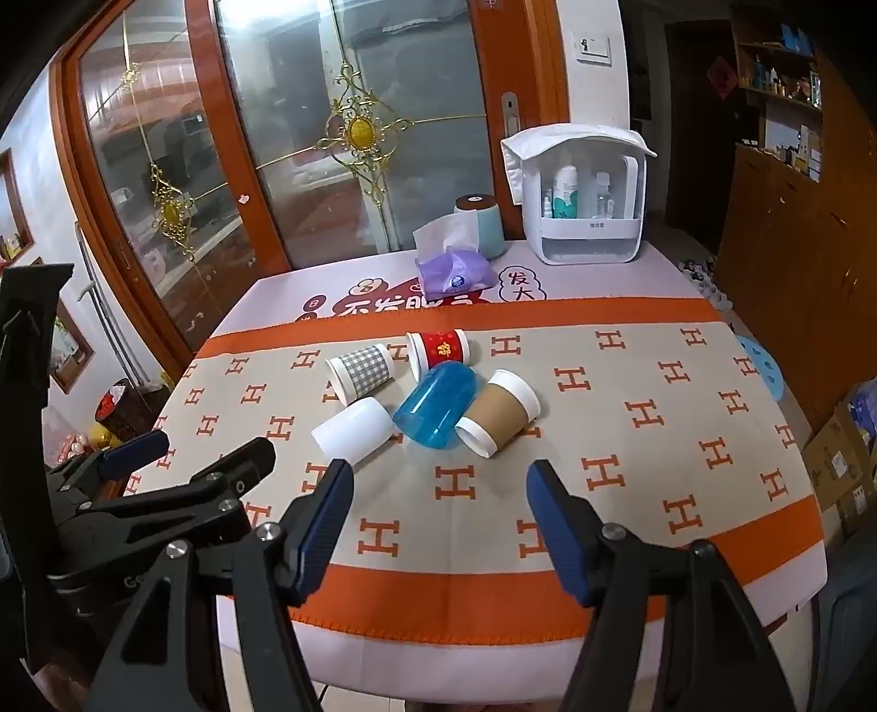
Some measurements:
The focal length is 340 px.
[request] If this photo were flipped horizontally, left to right, would the white cup at column 363, row 426 be on the left or right side of the brown paper cup at column 507, row 406?
[reply] right
[request] If a robot mixed up left and right and fetched what it thought was the right one of the white cup at column 363, row 426 and the brown paper cup at column 507, row 406 in this image, which would it bring, the white cup at column 363, row 426 or the brown paper cup at column 507, row 406?
[reply] the white cup
[request] If the white organiser box at column 582, row 241 slid sideways at a constant speed, which way, right or left, would get it out of the photo later?
[reply] left
